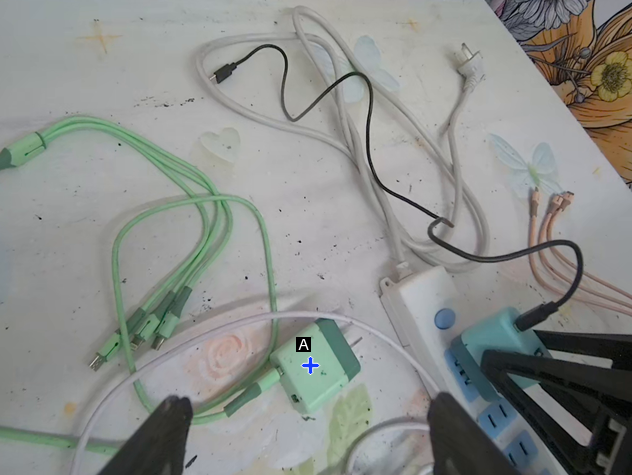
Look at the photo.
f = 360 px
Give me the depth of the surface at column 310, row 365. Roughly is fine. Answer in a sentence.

Its depth is about 23 cm.

